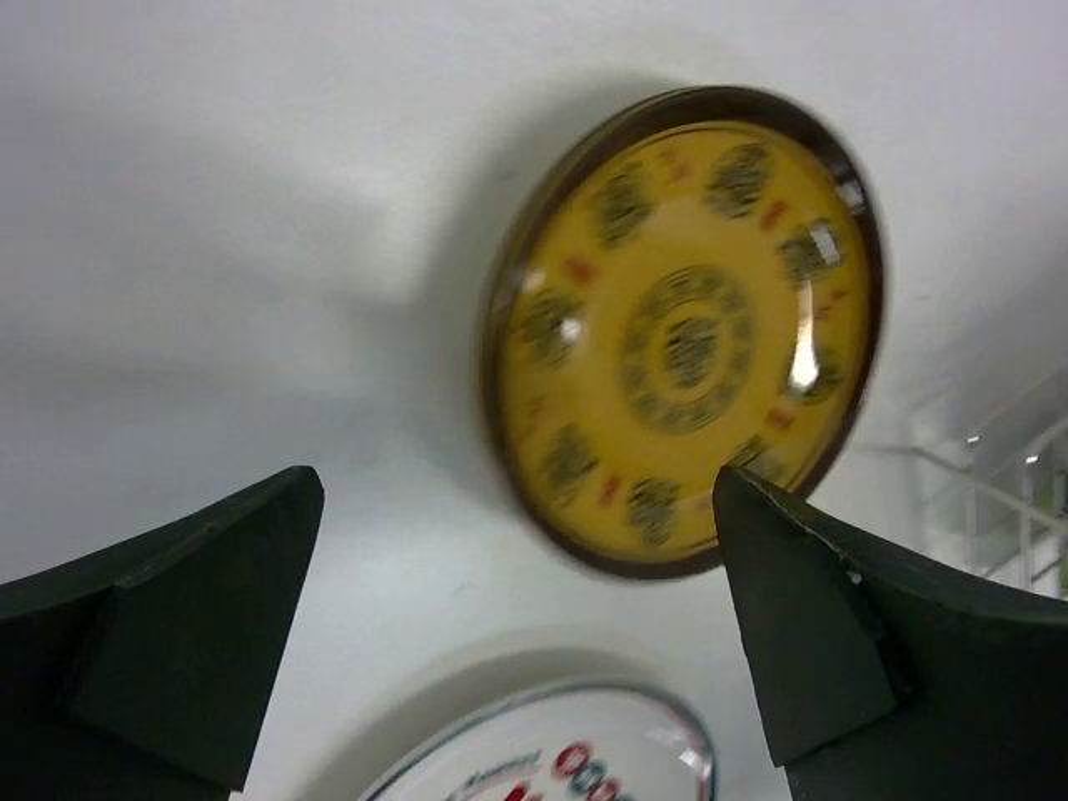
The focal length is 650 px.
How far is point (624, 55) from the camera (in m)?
0.18
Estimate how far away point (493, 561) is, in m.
0.22
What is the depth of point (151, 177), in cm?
14.6
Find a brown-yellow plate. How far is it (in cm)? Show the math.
Location: (685, 317)
Opposite edges: (620, 574), (741, 89)
Apparent size = sqrt((741 - 620)^2 + (574 - 89)^2) = 500 px
True size ≈ 14.6 cm
Distance = focal length * true size / apparent size = 650 * 14.6 / 500 = 19.0 cm
